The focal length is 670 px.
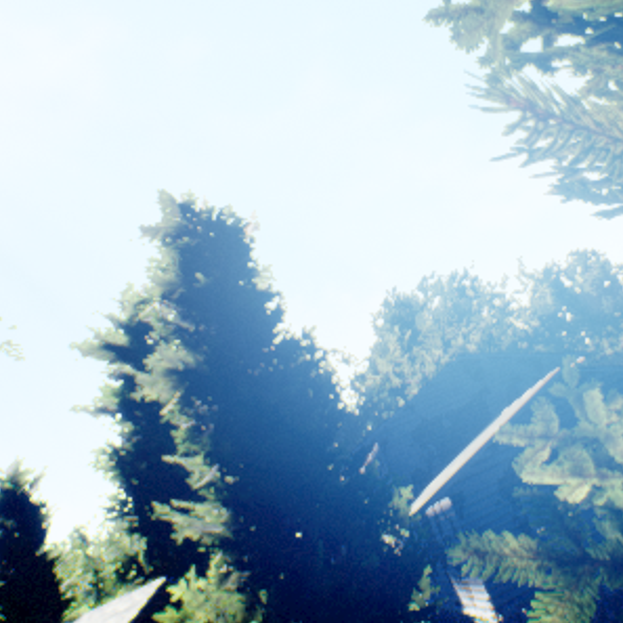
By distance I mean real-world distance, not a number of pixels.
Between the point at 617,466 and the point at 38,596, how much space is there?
1917 inches

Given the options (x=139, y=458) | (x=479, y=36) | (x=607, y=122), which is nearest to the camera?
(x=607, y=122)

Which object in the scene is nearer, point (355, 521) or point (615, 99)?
point (615, 99)

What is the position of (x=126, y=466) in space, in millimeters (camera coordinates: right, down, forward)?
(-10750, 8996, 45977)

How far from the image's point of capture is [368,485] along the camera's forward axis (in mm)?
19776

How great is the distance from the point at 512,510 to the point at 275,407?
8.28 m

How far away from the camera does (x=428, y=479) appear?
104 ft

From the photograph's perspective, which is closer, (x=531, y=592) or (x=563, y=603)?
(x=563, y=603)

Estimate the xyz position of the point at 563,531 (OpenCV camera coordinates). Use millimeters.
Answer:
(986, 838, 2639)

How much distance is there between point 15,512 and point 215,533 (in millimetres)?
34256

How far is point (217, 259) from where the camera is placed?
2106 cm

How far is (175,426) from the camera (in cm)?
4679

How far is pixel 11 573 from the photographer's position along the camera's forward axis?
49.0 m

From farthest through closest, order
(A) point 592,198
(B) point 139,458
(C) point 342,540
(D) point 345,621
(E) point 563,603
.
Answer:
(B) point 139,458 → (C) point 342,540 → (D) point 345,621 → (E) point 563,603 → (A) point 592,198

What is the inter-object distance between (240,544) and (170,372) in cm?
495

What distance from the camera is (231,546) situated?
19.3 m

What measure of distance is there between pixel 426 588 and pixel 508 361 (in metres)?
15.5

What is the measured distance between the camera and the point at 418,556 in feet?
61.8

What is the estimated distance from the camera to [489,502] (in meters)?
21.7

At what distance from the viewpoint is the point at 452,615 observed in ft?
92.8

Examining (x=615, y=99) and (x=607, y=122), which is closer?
(x=607, y=122)

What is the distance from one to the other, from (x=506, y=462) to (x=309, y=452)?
672 cm

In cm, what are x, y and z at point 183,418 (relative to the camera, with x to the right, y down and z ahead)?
(-363, 302, 2213)
